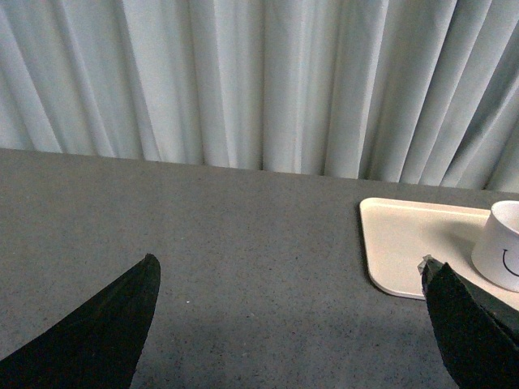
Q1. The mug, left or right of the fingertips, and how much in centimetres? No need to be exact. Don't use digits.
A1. Right: twenty-nine centimetres

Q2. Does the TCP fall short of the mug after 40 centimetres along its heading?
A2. No

